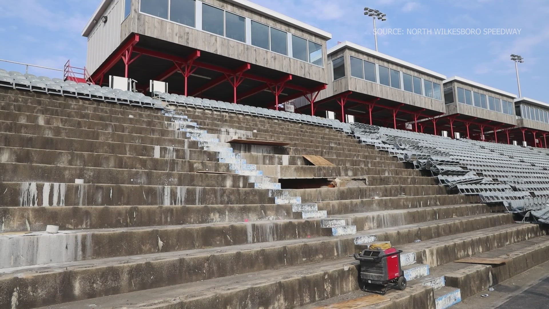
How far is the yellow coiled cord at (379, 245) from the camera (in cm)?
377.9
